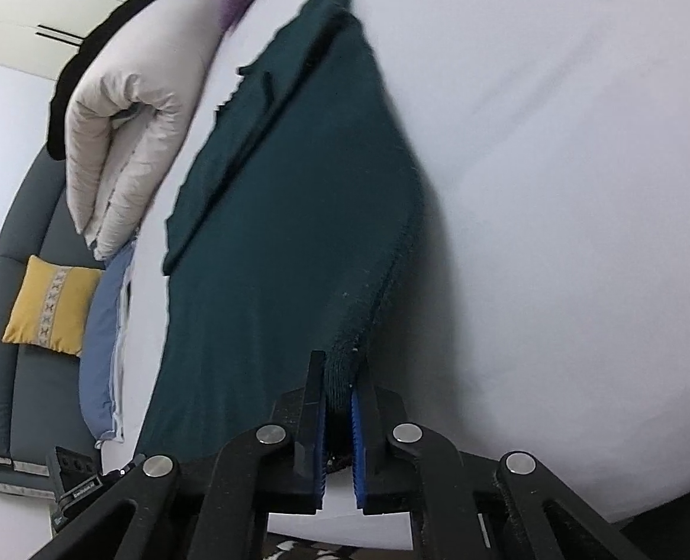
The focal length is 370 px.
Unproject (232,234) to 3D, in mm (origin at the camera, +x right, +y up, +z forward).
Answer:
(-123, 49, 388)

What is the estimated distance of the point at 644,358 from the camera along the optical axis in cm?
9.8

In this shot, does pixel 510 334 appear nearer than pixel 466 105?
Yes

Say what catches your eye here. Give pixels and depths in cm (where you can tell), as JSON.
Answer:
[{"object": "bed", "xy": [613, 185], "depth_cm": 11.7}, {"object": "blue pillow", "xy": [107, 345], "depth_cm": 100.2}, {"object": "grey sofa", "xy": [10, 362]}, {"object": "yellow cushion", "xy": [51, 312], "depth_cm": 110.9}, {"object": "rolled cream duvet", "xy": [134, 120], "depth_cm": 84.6}]

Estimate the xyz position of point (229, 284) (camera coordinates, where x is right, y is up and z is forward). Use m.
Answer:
(-0.118, -0.004, 0.364)

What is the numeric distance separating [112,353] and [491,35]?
1.217 m

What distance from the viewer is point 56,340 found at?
1095 millimetres

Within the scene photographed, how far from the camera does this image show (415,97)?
0.210 m

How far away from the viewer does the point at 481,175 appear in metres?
0.168

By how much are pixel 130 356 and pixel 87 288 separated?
2.083 ft

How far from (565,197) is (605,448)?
0.103 m

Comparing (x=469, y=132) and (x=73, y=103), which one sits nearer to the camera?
(x=469, y=132)

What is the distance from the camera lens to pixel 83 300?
1.188 m

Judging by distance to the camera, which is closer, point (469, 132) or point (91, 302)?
point (469, 132)

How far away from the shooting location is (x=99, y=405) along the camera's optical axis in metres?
0.924

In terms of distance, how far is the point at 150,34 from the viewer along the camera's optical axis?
746mm

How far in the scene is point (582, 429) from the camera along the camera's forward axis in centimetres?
11.0

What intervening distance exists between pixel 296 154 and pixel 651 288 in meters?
0.285
